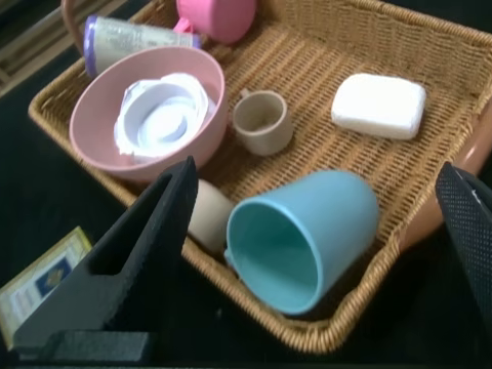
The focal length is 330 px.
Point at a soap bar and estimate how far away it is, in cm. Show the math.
Location: (377, 109)
Opposite edges: (335, 96), (422, 113)
Size in the image = sqrt((422 - 335)**2 + (113 - 96)**2) = 89 px
True size ~ 8.3 cm
Distance = focal length * true size / size in the image = 330 * 8.3 / 89 = 30.8 cm
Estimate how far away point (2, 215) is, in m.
0.387
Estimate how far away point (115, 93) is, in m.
0.335
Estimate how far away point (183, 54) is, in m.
0.330
